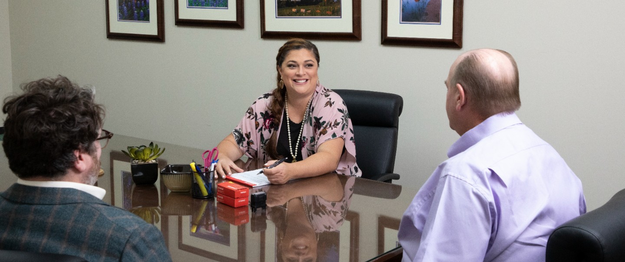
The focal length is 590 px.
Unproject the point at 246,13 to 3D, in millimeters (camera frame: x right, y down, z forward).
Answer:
(-471, -836, 4188)

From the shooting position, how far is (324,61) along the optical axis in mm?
3891

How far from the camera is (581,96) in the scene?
299cm

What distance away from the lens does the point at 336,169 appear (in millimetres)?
2770

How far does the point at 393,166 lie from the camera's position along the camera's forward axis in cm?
299

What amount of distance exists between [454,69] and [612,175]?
1.88 meters

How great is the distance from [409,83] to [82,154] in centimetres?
252

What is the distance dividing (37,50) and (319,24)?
3355 millimetres

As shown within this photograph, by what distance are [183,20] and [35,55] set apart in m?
2.16

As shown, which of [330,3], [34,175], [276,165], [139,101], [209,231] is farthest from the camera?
[139,101]

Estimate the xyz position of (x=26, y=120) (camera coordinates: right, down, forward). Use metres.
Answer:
(-0.58, -0.02, 1.19)

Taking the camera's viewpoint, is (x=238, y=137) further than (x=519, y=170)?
Yes

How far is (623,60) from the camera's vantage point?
2.87 m

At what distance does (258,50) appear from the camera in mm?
4168

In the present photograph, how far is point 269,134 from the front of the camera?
9.67 ft

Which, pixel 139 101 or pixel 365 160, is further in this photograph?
pixel 139 101

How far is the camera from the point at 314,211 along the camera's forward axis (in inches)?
77.2

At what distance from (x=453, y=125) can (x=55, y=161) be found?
3.28ft

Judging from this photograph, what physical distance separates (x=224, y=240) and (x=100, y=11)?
4.01 metres

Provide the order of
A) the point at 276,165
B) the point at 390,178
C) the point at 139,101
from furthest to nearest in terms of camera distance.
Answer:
the point at 139,101, the point at 390,178, the point at 276,165

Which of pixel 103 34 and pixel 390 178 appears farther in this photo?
pixel 103 34

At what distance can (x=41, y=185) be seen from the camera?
4.03ft

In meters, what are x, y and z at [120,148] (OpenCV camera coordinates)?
(-0.97, 0.09, 2.96)
